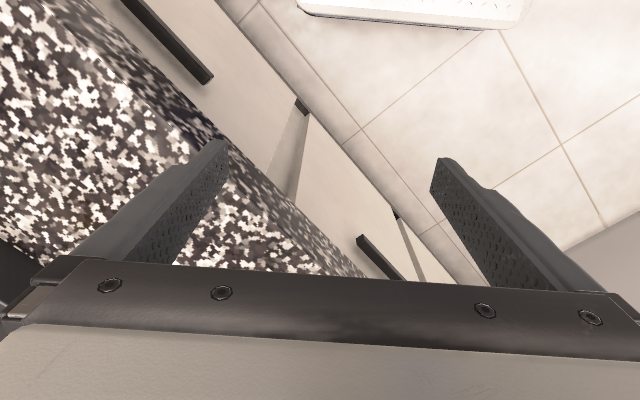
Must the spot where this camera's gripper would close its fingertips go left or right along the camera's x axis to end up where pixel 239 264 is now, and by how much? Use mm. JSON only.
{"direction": "left", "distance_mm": 68}

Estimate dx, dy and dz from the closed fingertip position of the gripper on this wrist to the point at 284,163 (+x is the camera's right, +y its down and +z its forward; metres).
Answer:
(-0.076, -0.049, 0.424)

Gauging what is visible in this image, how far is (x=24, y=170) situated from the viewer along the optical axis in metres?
0.213

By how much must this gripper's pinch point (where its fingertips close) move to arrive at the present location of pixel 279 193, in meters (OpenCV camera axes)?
(-0.040, 0.016, 0.058)

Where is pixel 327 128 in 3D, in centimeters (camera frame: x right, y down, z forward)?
(2.6, -24.8, 113.8)

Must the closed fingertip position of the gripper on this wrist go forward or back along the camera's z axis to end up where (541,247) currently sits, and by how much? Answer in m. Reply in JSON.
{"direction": "back", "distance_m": 0.089}

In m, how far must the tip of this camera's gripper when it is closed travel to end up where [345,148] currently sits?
0.980

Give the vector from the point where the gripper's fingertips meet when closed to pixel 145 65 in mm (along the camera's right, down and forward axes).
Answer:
(-123, -68, 10)

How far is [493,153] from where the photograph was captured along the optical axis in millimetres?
1173

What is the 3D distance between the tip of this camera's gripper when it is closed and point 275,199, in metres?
0.065

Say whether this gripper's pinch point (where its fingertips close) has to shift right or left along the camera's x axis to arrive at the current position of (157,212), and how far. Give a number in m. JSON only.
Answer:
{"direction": "left", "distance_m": 0.067}

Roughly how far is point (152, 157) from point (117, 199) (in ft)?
0.141

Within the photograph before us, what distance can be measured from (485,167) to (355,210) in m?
0.708

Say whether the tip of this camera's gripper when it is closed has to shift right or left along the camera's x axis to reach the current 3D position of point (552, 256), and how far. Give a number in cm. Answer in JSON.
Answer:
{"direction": "right", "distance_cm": 7.3}

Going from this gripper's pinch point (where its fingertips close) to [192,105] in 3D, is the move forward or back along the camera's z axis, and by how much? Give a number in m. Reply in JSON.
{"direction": "forward", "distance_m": 0.030}

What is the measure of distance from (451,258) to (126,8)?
1345 mm

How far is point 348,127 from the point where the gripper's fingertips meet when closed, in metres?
0.961

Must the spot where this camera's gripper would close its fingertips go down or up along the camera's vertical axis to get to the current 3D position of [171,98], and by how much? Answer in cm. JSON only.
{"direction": "up", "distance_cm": 4.7}

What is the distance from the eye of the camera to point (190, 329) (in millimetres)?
63

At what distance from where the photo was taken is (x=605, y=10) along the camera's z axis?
97.0 centimetres
